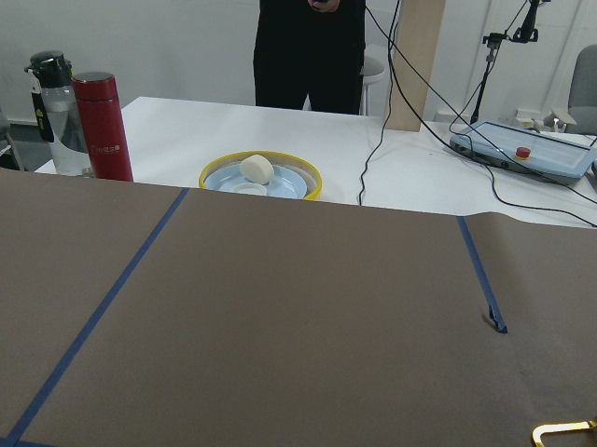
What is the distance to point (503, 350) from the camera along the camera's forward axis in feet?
1.38

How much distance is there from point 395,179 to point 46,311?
71.5 cm

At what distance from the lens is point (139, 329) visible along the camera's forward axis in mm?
422

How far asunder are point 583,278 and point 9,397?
1.987 feet

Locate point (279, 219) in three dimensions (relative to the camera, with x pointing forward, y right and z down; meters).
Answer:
(0.593, -0.026, -0.008)

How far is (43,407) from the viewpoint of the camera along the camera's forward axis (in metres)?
0.35

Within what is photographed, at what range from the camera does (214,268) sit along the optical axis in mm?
502

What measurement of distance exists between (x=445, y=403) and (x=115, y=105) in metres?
0.64

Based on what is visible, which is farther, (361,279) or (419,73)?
(419,73)

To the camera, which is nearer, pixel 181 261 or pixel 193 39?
pixel 181 261

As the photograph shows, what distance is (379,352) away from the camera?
41.1cm

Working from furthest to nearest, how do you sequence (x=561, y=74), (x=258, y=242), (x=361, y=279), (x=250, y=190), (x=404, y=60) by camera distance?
1. (x=561, y=74)
2. (x=404, y=60)
3. (x=250, y=190)
4. (x=258, y=242)
5. (x=361, y=279)

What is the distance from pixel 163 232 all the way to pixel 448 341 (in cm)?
36.2

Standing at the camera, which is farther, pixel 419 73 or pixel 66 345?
pixel 419 73

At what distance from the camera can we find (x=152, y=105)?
4.089 ft

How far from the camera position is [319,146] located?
1.06m

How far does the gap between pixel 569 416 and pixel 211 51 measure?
239.2cm

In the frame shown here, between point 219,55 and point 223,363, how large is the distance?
7.435ft

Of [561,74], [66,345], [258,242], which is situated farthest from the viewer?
[561,74]

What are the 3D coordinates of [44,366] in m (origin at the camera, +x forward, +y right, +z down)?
(0.382, -0.225, 0.125)

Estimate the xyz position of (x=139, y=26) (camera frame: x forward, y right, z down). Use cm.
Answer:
(233.2, -85.8, -107.5)

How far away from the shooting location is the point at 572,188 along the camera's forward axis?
3.097 ft

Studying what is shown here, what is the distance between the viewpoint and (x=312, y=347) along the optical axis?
413 millimetres
